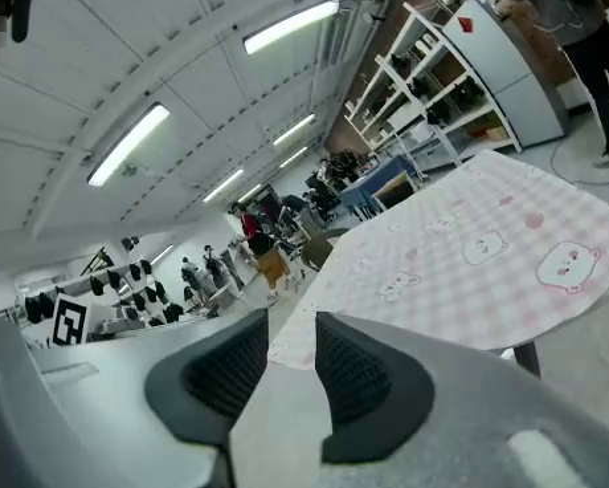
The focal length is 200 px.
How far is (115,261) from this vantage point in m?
2.68

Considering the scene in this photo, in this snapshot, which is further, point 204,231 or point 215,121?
point 204,231

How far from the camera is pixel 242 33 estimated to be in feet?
4.55

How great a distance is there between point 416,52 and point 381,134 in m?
1.64

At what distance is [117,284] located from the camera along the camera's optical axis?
1.97 m

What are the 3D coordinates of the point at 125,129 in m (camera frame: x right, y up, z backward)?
(-2.006, 1.215, -1.499)

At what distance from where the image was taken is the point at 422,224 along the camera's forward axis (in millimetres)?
523

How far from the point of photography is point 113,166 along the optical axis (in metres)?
1.43

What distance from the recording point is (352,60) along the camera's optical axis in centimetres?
297.4

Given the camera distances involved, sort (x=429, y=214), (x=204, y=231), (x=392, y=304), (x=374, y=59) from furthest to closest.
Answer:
(x=204, y=231)
(x=374, y=59)
(x=429, y=214)
(x=392, y=304)

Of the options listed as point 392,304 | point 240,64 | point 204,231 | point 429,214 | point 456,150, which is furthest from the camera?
point 204,231

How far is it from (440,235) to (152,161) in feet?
11.35

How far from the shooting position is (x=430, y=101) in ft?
6.54

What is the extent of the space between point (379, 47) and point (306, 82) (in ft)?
4.78

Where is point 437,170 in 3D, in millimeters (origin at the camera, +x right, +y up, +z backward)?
(2303, 1184, -2950)

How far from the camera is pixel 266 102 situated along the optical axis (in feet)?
9.39

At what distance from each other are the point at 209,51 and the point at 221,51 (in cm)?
15.3

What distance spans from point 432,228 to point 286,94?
11.730 ft

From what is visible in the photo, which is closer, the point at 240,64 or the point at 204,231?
the point at 240,64

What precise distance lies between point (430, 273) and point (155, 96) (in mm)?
2651

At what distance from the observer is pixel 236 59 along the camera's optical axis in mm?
1687

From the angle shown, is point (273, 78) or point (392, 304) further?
point (273, 78)

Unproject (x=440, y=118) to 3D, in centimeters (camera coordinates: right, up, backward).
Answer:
(184.5, 158.4, -206.9)
